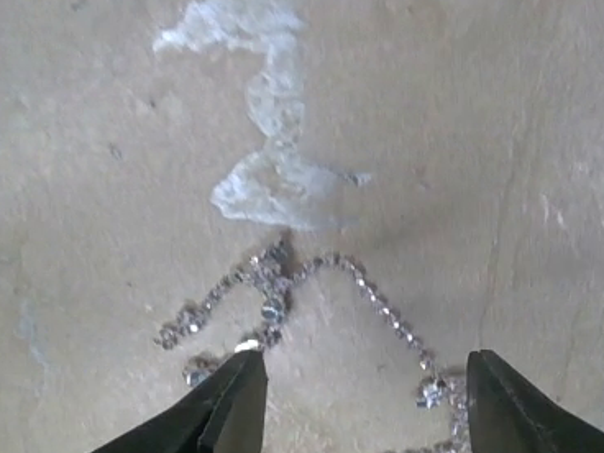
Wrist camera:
estimated depth of the spot at 112,219 = 17.9 cm
direct distance the spot at 112,219–the spot at 168,232 = 1.4 cm
estimated 3D distance, the spot at 164,251 to the spot at 315,74 = 5.7 cm
3D distance between the spot at 455,117 and the spot at 576,232 = 3.9 cm
the spot at 455,117 z-depth = 15.7 cm
the spot at 168,232 depth estimate = 17.8 cm
